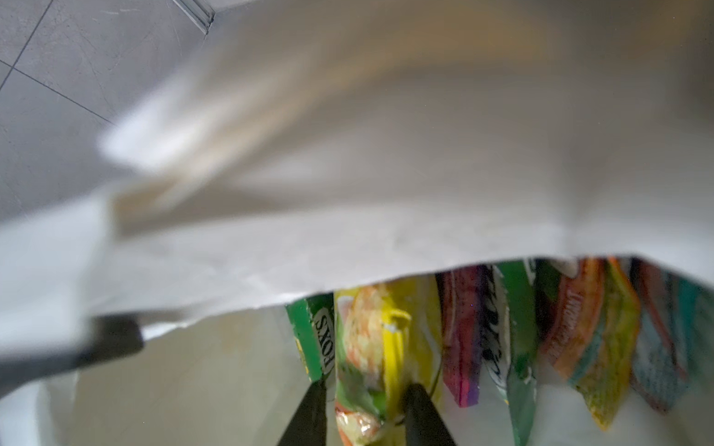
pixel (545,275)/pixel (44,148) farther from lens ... pixel (44,148)
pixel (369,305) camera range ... 0.088 metres
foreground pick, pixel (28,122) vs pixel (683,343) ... pixel (683,343)
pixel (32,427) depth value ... 0.083 metres
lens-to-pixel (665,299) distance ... 0.110 metres
